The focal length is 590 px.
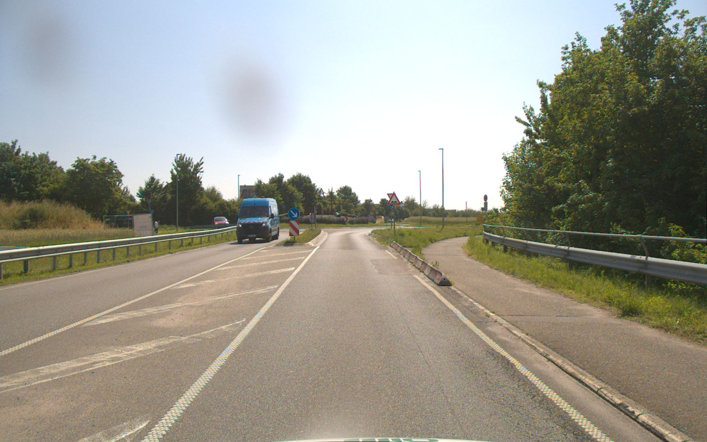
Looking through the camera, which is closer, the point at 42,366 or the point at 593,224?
the point at 42,366

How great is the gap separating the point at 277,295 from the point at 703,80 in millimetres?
11281

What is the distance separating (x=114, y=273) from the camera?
16.6 metres

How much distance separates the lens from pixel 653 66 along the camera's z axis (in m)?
14.9

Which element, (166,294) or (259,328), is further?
(166,294)

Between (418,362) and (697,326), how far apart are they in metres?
4.06

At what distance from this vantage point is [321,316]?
29.8ft

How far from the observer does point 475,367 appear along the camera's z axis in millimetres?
6160

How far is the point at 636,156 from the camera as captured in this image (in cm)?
1578

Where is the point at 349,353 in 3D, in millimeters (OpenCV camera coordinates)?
(-110, 1461, 6728)

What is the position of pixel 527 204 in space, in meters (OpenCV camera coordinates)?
(6.60, -0.47, 23.40)

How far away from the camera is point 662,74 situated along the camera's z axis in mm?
15070

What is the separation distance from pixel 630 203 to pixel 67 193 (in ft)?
202

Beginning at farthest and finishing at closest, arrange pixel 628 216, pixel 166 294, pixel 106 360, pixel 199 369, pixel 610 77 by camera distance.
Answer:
pixel 610 77, pixel 628 216, pixel 166 294, pixel 106 360, pixel 199 369

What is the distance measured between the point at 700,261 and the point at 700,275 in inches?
27.3

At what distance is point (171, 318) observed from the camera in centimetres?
883

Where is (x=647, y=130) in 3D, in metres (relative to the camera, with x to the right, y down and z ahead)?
(7.42, -2.14, 15.33)

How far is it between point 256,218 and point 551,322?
2868 cm

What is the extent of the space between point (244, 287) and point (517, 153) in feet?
85.6

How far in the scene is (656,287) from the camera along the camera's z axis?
36.7ft

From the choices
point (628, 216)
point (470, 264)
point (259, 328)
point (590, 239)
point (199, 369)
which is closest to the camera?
point (199, 369)

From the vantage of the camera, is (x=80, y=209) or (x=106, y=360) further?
(x=80, y=209)

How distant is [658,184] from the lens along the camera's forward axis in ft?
48.0
